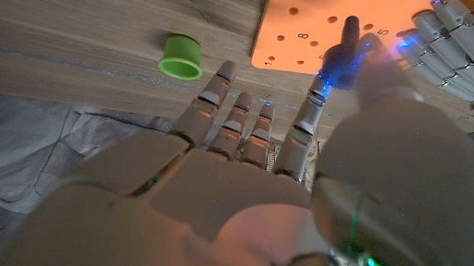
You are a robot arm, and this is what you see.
The estimated width of the cap at (180, 55) is 1.7 inches.
The estimated depth of the cap at (180, 55) from the camera is 9.1 inches.
